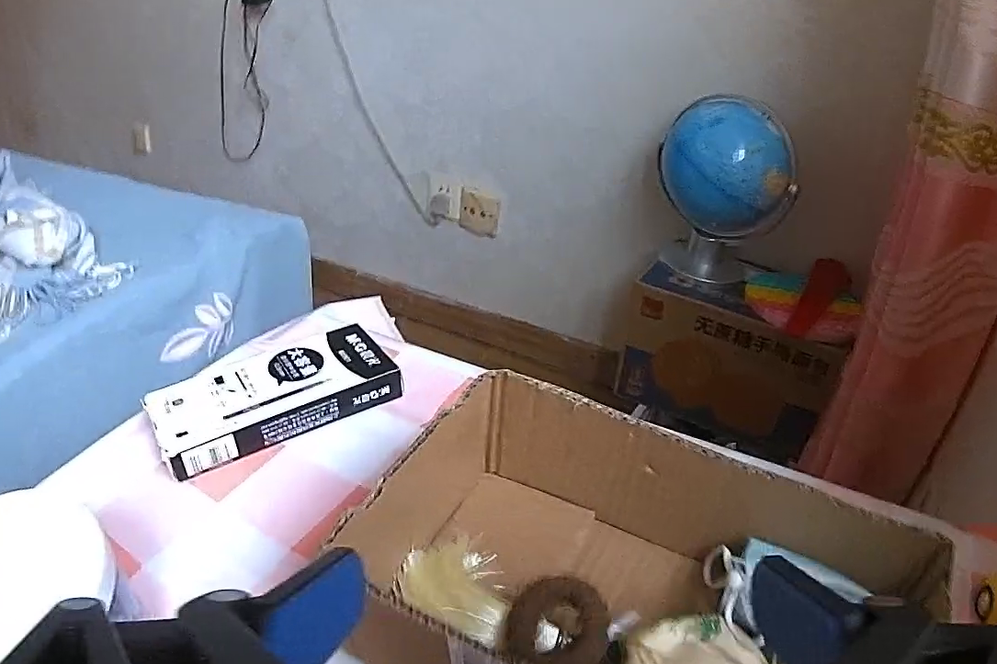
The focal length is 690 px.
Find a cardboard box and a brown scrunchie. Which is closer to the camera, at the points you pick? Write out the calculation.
Cardboard box: pixel (703, 359), depth ≈ 99.3 cm
Brown scrunchie: pixel (575, 658), depth ≈ 25.2 cm
Comparison: 25.2 < 99.3
Closer to the camera: brown scrunchie
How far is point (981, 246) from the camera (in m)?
0.600
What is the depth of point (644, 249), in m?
1.202
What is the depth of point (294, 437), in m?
0.378
